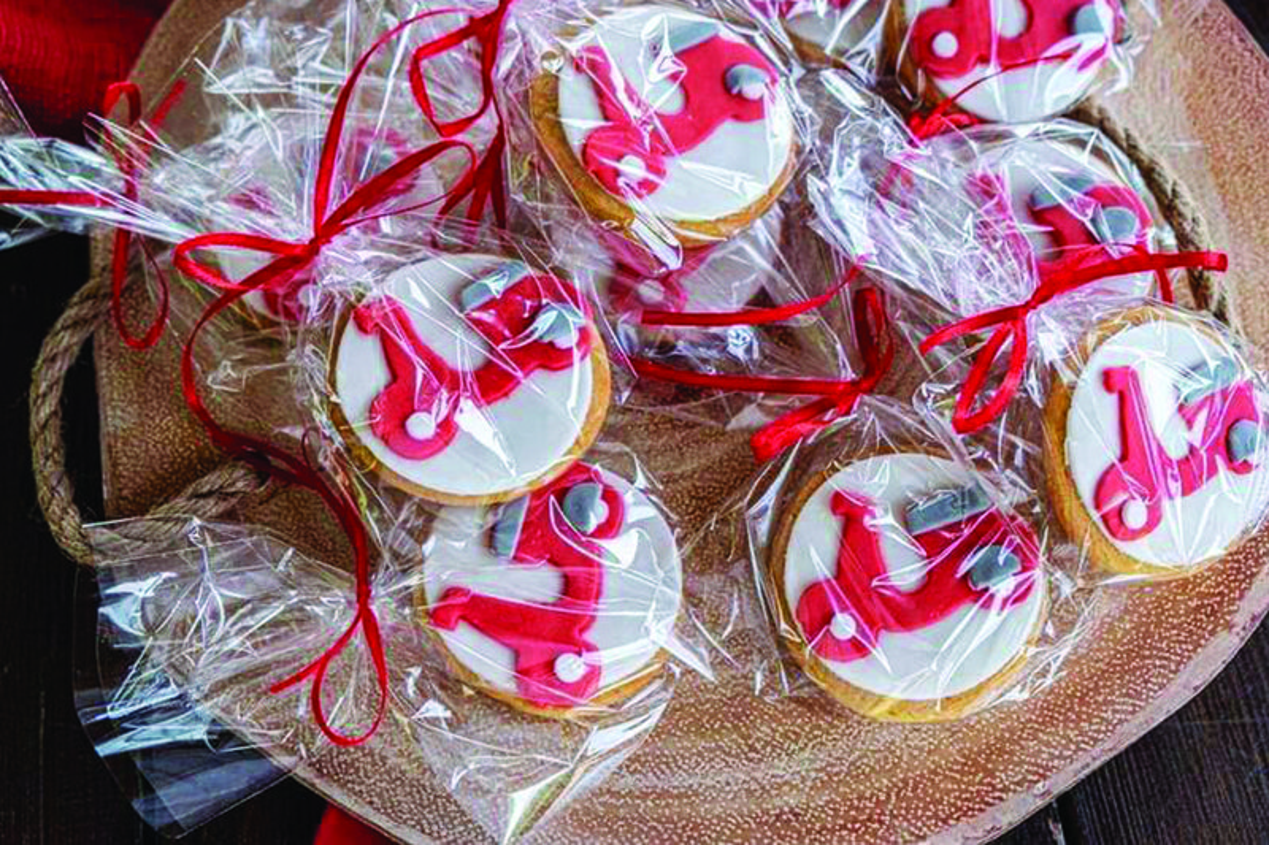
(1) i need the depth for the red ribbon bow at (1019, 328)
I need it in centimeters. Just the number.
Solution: 48.7
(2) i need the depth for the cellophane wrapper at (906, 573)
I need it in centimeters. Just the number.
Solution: 48.0
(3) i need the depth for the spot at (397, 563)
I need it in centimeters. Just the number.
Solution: 49.1
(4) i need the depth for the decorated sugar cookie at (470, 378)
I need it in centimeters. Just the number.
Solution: 47.5
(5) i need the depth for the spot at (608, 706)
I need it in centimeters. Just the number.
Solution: 48.8
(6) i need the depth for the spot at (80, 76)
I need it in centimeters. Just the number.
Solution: 56.5
